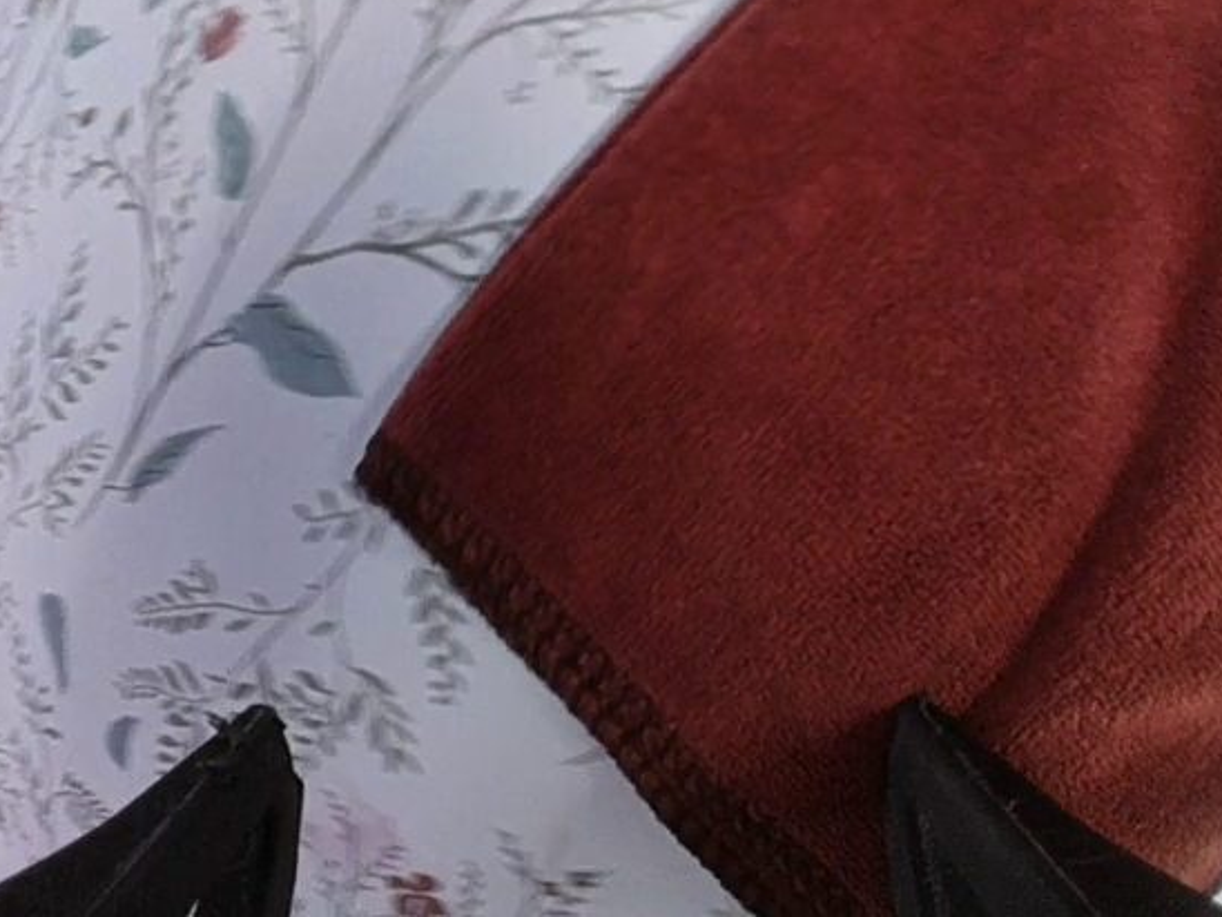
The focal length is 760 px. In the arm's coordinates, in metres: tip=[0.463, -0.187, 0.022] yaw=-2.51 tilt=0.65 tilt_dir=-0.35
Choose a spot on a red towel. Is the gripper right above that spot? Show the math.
Red towel: pixel (886, 382)
Where the gripper would land: (632, 716)
Offset right in the image ≈ 0.037 m
Offset up in the image ≈ 0.049 m
Image right, in the arm's axes = (cos(yaw), sin(yaw)) = (cos(-2.51), sin(-2.51)) = (-0.807, -0.590)
Image up, in the arm's axes = (-sin(yaw), cos(yaw)) = (0.590, -0.807)
Move = offset right · image right + offset up · image up = 0.037 · (-0.807, -0.590) + 0.049 · (0.590, -0.807) = (-0.001, -0.061) m
Target = tip + move = (0.463, -0.187) + (-0.001, -0.061) = (0.462, -0.248) m
Length of the move = √((-0.001)² + (-0.061)²) = 0.061 m
Lined up (within 0.02 m)? 0.061 ≥ 0.02, so no
